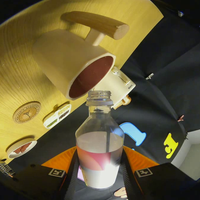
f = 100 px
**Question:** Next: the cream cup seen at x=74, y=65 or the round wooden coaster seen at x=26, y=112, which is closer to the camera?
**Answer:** The cream cup

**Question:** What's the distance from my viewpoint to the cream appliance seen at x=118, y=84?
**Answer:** 430 millimeters

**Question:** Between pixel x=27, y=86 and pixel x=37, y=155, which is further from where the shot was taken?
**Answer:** Pixel x=37, y=155

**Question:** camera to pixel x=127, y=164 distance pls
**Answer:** 79 millimeters

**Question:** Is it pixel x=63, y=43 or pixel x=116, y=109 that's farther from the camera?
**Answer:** Pixel x=116, y=109

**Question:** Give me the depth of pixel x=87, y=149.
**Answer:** 91 millimeters

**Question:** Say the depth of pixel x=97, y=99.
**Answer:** 103 millimeters

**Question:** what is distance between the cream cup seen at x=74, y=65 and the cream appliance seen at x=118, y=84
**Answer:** 366 millimeters

